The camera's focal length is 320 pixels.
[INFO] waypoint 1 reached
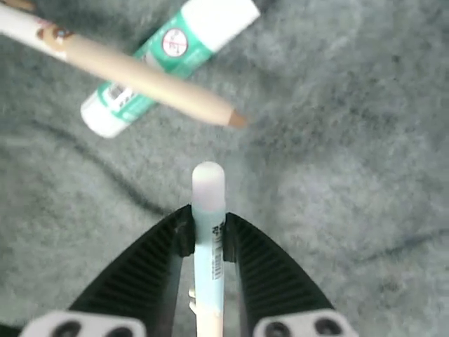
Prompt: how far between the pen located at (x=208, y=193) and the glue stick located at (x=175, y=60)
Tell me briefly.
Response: Around 5.2 cm, point to point.

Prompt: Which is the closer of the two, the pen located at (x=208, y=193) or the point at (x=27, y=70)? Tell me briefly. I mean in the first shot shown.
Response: The pen located at (x=208, y=193).

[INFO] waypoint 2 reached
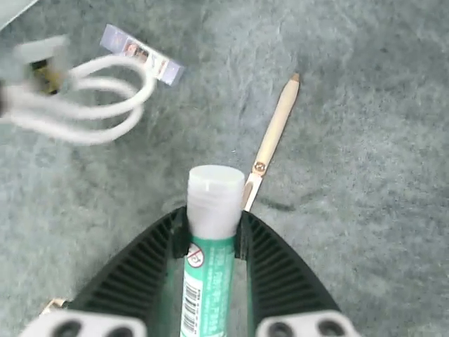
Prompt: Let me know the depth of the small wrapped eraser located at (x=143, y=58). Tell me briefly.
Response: 22.9 cm or so.

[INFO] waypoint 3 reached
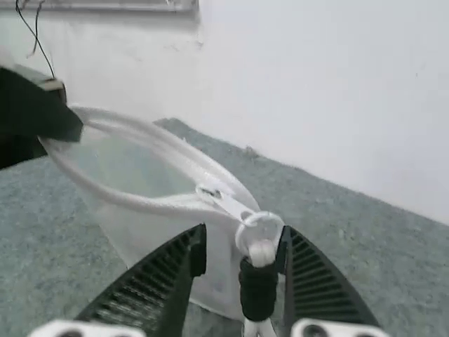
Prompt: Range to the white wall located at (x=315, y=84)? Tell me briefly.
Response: I'd say 46.4 cm.

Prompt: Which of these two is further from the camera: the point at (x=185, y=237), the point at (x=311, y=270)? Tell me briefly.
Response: Probably the point at (x=185, y=237).

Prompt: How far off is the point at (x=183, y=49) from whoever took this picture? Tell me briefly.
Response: It's 61.0 cm away.

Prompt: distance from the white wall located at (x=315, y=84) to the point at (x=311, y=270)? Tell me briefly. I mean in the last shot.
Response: approx 41.1 cm

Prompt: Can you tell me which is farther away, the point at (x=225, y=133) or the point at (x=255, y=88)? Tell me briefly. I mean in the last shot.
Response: That would be the point at (x=225, y=133).

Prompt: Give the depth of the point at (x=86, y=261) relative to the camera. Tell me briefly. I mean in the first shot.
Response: About 20.0 cm from the camera.

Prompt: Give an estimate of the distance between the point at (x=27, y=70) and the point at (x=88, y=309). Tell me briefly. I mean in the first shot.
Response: I'd say 11.5 cm.

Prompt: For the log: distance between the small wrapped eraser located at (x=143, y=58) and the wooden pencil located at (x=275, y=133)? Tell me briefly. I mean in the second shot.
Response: The distance is about 11.1 cm.

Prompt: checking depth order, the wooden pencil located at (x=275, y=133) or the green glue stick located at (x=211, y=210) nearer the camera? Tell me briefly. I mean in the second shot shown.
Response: The green glue stick.

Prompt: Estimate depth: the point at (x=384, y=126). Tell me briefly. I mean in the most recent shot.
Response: 42.2 cm.

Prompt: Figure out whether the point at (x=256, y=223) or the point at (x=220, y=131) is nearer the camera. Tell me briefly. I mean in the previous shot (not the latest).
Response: The point at (x=256, y=223) is the nearer one.

